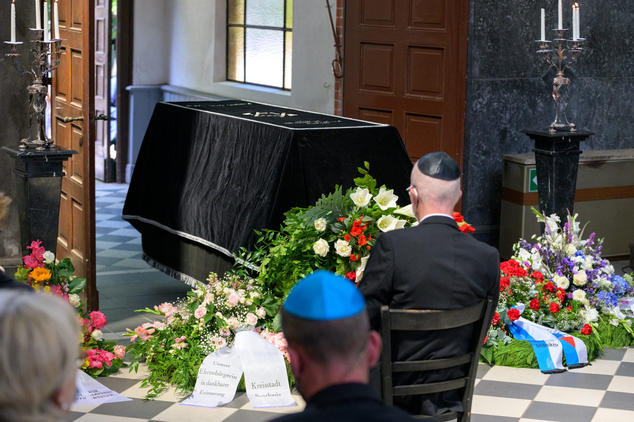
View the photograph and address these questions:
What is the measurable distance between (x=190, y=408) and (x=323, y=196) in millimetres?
1248

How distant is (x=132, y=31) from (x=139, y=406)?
25.3ft

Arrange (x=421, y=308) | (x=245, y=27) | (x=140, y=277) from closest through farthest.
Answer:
(x=421, y=308), (x=140, y=277), (x=245, y=27)

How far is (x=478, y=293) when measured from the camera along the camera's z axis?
2797 mm

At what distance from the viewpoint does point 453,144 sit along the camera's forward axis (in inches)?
278

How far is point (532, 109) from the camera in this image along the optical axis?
728cm

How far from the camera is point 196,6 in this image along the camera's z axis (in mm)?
10587

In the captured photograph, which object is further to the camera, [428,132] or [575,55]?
[428,132]

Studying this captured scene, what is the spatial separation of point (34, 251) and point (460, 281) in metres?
2.57

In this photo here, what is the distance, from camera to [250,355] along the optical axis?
433 centimetres

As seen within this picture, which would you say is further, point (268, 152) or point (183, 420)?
point (268, 152)

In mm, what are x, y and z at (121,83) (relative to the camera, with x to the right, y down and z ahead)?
(-2411, -1575, 11119)

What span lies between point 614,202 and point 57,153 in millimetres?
4510

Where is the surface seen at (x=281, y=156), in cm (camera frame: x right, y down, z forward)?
(-20, -31, 509)

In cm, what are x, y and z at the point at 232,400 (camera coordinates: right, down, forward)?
(-40, 90, 428)

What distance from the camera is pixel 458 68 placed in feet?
22.9

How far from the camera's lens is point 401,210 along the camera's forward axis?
13.8ft

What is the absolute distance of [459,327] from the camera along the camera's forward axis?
279cm

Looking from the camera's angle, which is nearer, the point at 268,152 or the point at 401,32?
the point at 268,152

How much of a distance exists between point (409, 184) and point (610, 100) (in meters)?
2.99

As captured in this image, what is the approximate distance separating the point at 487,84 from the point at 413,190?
442cm

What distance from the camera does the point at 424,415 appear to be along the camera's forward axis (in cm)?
288

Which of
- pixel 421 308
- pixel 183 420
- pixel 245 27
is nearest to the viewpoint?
pixel 421 308
